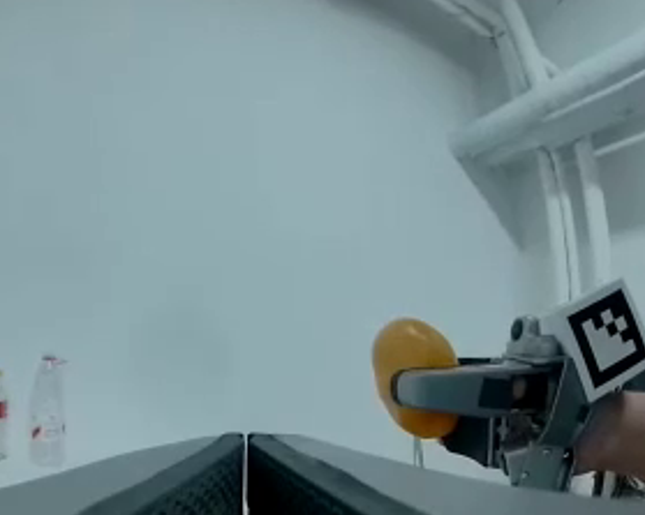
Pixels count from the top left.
Is pixel [535, 178] less than 100 cm from the camera? Nope
What's the camera's distance to the orange fruit at [410, 356]? Give it in centimetres. Around 25 cm
Depth difference? pixel [542, 294] vs. pixel [176, 282]. Give it in centimetres. Around 88 cm
